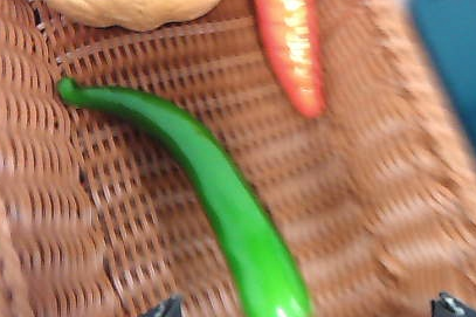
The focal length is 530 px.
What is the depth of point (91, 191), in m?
0.25
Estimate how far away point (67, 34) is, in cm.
27.1
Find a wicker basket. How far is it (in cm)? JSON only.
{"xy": [30, 240], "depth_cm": 20.1}
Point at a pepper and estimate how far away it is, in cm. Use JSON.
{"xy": [233, 205], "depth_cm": 23.1}
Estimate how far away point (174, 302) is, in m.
0.13
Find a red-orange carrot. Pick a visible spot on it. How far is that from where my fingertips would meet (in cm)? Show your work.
Where the fingertips would meet: at (309, 312), depth ≈ 13.3 cm
Red-orange carrot: at (283, 12), depth ≈ 26.0 cm
Ahead = object depth − fingertip depth = 26.0 − 13.3 = 12.7 cm
Right of the fingertips ≈ -1.2 cm
Down from the fingertips ≈ -12.1 cm
Total distance = √(ahead² + right² + down²) = √(12.7² + (-1.2)² + (-12.1)²) = 17.6 cm
